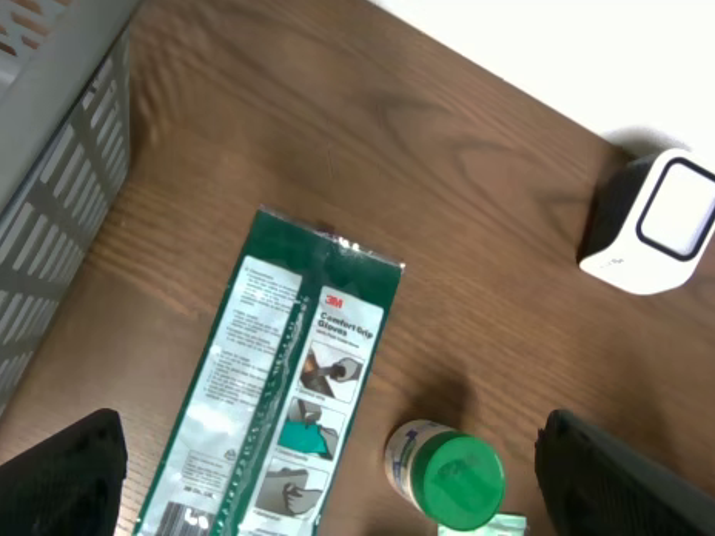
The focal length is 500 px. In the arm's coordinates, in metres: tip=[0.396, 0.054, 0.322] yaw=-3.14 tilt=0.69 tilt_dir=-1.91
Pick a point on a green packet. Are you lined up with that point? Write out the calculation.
Green packet: pixel (245, 472)
Where the gripper would land if lowered straight down: (218, 374)
Gap right in the image ≈ 0.023 m
Gap up in the image ≈ -0.074 m
Image right, in the arm's axes = (cos(yaw), sin(yaw)) = (cos(-3.14), sin(-3.14)) = (-1.000, -0.002)
Image up, in the arm's axes = (-sin(yaw), cos(yaw)) = (0.002, -1.000)
Move = gap right * image right + gap up * image up = 0.023 * (-1.000, -0.002) + (-0.074) * (0.002, -1.000) = (-0.023, 0.074) m
Goal = tip + move = (0.396, 0.054) + (-0.023, 0.074) = (0.373, 0.128) m
Distance to move = sqrt((-0.023)^2 + 0.074^2) = 0.077 m
Lined up (within 0.02 m)? 0.077 >= 0.02, so no
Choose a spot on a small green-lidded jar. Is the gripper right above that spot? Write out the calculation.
Small green-lidded jar: pixel (444, 469)
Where the gripper would land if lowered straight down: (218, 374)
Gap right in the image ≈ 0.157 m
Gap up in the image ≈ -0.064 m
Image right, in the arm's axes = (cos(yaw), sin(yaw)) = (cos(-3.14), sin(-3.14)) = (-1.000, -0.002)
Image up, in the arm's axes = (-sin(yaw), cos(yaw)) = (0.002, -1.000)
Move = gap right * image right + gap up * image up = 0.157 * (-1.000, -0.002) + (-0.064) * (0.002, -1.000) = (-0.157, 0.064) m
Goal = tip + move = (0.396, 0.054) + (-0.157, 0.064) = (0.239, 0.118) m
Distance to move = sqrt((-0.157)^2 + 0.064^2) = 0.170 m
Lined up (within 0.02 m)? 0.170 >= 0.02, so no
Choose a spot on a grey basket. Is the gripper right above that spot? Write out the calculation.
Grey basket: pixel (10, 48)
Where the gripper would land if lowered straight down: (218, 374)
Gap right in the image ≈ -0.168 m
Gap up in the image ≈ 0.238 m
Image right, in the arm's axes = (cos(yaw), sin(yaw)) = (cos(-3.14), sin(-3.14)) = (-1.000, -0.002)
Image up, in the arm's axes = (-sin(yaw), cos(yaw)) = (0.002, -1.000)
Move = gap right * image right + gap up * image up = -0.168 * (-1.000, -0.002) + 0.238 * (0.002, -1.000) = (0.168, -0.238) m
Goal = tip + move = (0.396, 0.054) + (0.168, -0.238) = (0.564, -0.184) m
Distance to move = sqrt(0.168^2 + (-0.238)^2) = 0.291 m
Lined up (within 0.02 m)? 0.291 >= 0.02, so no
